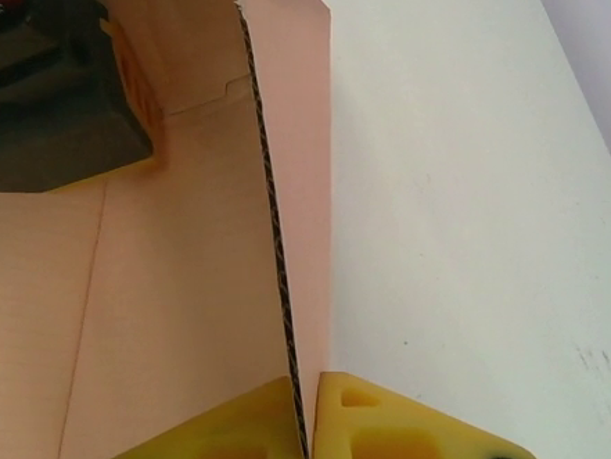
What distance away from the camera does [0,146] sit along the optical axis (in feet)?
0.350

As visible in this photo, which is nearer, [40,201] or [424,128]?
[40,201]

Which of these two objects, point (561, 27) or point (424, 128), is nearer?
point (424, 128)

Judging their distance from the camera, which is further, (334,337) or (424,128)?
(424,128)

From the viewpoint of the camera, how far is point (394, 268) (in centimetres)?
26.3

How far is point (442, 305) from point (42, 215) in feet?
0.637

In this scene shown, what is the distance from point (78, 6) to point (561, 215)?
0.342m

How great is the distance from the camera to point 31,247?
0.155 metres

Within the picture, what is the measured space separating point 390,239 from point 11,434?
177mm

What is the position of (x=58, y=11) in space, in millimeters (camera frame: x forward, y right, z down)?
(95, -45, -40)

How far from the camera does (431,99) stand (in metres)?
0.311

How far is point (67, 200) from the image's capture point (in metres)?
0.162

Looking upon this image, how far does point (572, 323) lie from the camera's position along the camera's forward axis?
34.4cm

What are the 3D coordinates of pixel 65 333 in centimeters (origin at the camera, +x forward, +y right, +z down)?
(15.5, -6.9, 3.0)

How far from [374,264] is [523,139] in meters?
0.170

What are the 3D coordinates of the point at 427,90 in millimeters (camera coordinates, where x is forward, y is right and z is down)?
(311, 71, -81)

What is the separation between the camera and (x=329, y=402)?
0.079 m

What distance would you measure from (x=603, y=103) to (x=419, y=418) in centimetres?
41.8

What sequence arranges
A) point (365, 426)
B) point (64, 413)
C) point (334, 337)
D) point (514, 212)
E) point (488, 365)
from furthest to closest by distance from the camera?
point (514, 212)
point (488, 365)
point (334, 337)
point (64, 413)
point (365, 426)

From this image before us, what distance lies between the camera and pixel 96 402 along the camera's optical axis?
150mm

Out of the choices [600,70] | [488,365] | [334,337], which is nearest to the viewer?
[334,337]

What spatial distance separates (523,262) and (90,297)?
0.256 metres

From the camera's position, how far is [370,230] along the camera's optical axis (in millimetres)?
259
